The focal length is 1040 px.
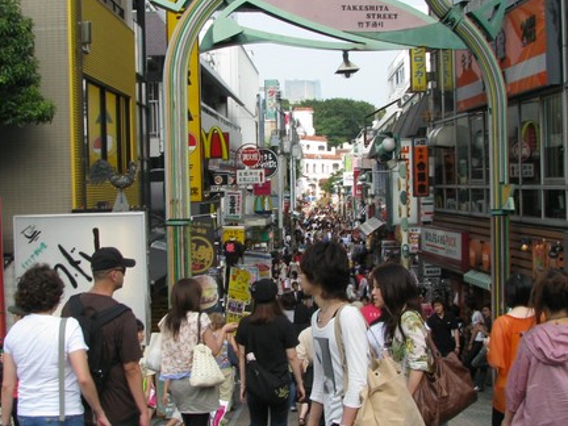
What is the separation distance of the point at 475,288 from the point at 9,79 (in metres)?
13.3

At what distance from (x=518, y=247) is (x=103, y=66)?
31.0 ft

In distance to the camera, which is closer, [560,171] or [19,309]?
[19,309]

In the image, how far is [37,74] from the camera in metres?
18.3

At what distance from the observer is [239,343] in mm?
8609

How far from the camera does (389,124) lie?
164 ft

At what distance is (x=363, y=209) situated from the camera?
70.8 meters

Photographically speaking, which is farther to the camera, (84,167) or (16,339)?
(84,167)

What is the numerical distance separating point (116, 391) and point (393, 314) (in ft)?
5.62

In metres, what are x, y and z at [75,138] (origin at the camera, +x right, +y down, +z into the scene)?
(-3.84, -1.37, 19.21)

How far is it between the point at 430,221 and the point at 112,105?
990 cm

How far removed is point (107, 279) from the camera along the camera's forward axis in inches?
240

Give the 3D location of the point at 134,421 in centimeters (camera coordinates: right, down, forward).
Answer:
(-89, 124, 619)

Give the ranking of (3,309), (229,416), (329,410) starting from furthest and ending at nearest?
(3,309) > (229,416) > (329,410)

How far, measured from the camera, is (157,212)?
30.5 metres

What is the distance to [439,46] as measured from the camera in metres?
16.9

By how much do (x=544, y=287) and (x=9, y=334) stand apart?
287 centimetres

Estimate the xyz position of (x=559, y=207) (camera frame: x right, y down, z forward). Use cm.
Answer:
(484, -10, 1835)

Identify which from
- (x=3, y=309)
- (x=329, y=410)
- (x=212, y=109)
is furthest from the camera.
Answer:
(x=212, y=109)

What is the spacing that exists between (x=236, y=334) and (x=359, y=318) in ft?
11.8

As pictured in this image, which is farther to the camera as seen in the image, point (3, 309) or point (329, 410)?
point (3, 309)

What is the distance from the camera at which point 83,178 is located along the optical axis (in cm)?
1964

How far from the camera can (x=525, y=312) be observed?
264 inches
